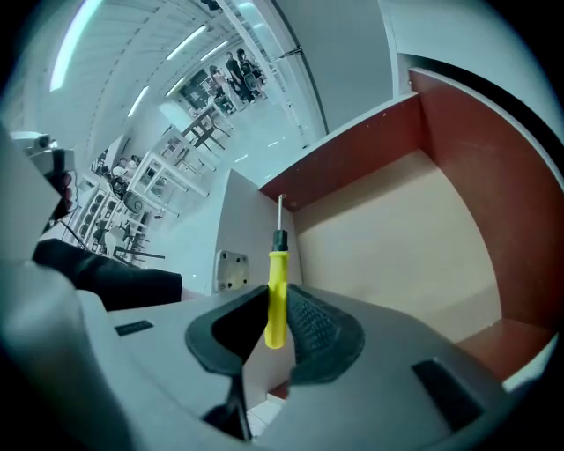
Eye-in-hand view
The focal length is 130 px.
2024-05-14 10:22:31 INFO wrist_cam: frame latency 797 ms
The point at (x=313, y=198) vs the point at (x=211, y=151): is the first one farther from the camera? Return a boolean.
False
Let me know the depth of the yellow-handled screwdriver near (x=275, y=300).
~109 mm.
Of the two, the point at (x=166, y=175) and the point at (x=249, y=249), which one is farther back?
The point at (x=166, y=175).
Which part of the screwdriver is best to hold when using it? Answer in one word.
Handle
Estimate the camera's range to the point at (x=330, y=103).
~391 mm.
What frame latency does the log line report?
797 ms
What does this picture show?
A gripper holds a screwdriver beside an open drawer with reddish-brown sides, with a bright workspace with tables and people in the background.
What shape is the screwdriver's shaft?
It is a thin, straight rod.
